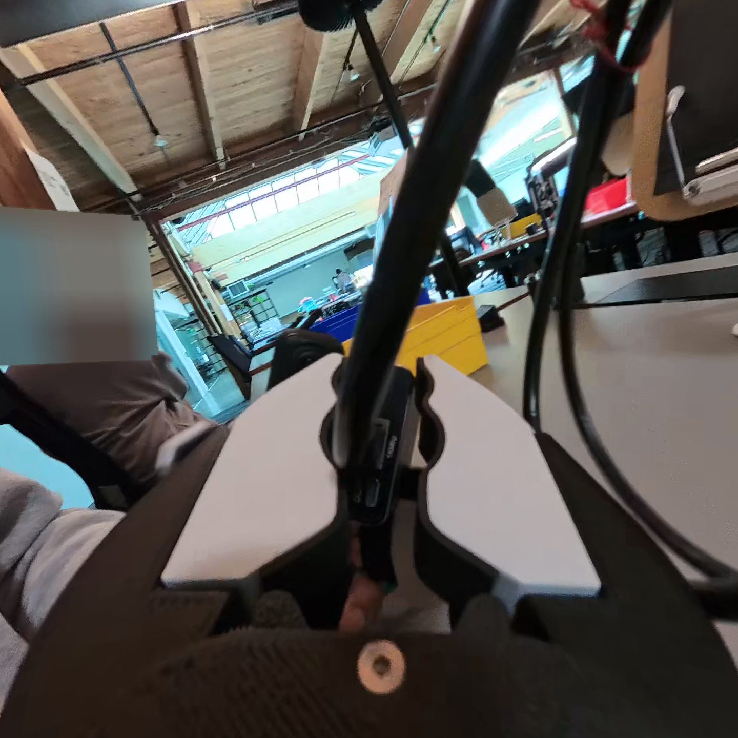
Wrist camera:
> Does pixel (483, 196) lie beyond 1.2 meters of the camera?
yep
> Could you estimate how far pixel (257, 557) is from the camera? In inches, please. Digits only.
2.6
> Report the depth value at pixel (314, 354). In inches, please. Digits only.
10.4
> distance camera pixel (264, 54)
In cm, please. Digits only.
442.5
